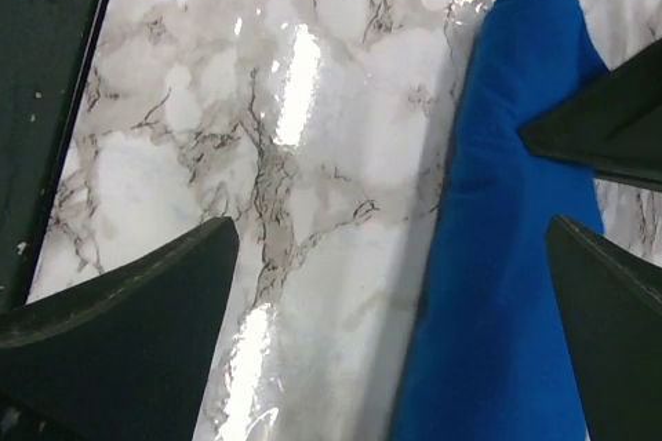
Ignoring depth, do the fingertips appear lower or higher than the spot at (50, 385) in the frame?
higher
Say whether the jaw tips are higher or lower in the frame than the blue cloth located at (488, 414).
higher
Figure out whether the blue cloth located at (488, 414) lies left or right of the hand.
right
